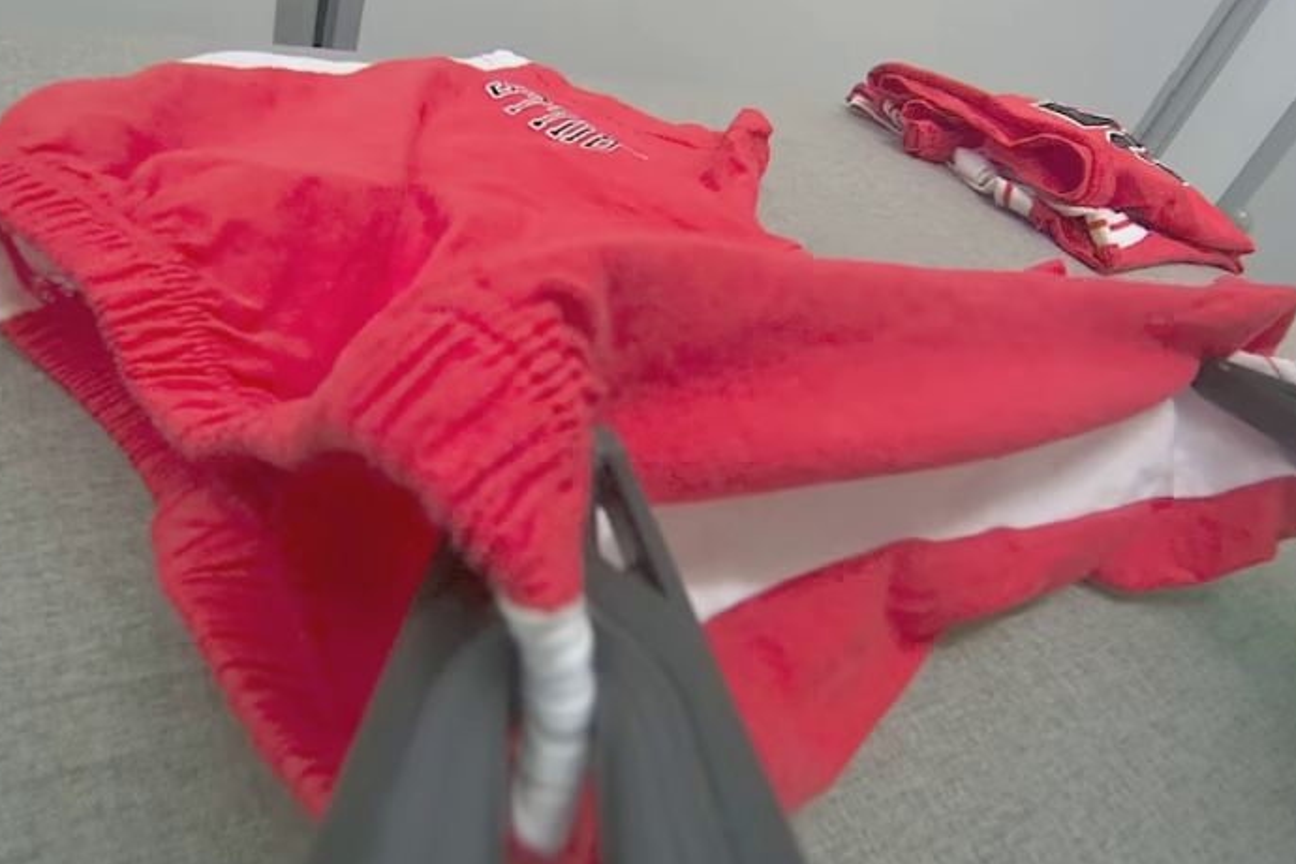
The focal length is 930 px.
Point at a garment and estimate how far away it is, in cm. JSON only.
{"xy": [1045, 156], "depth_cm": 45.6}
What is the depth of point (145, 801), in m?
0.141
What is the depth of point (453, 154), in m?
0.284
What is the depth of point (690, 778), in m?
0.064
